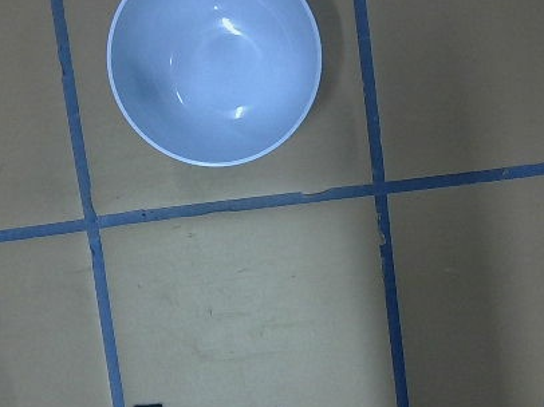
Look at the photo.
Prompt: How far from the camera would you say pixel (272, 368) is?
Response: 53 cm.

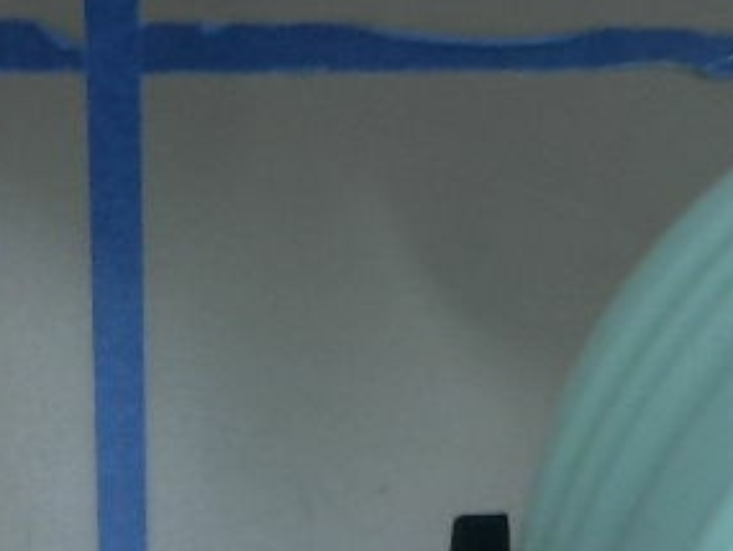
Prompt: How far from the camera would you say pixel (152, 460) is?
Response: 25 cm.

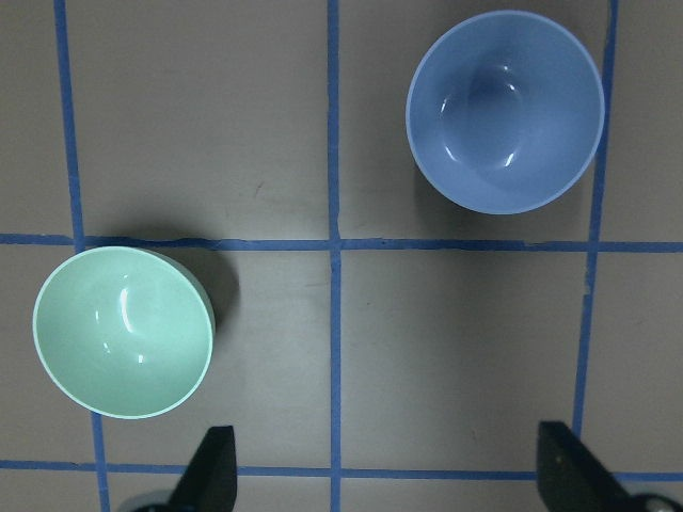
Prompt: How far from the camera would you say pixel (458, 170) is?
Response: 43 cm.

